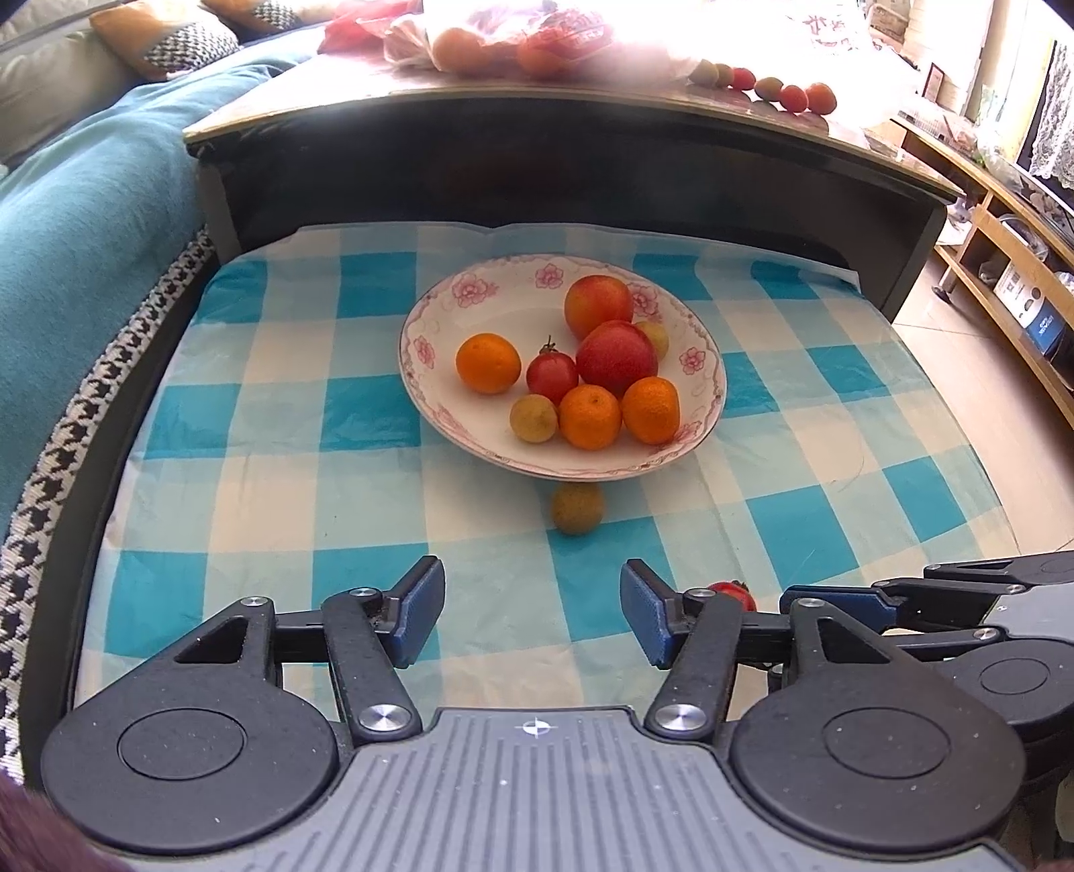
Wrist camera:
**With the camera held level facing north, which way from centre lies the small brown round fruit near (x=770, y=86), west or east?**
East

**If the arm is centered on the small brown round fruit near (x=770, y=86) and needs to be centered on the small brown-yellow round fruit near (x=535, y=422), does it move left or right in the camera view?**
Left

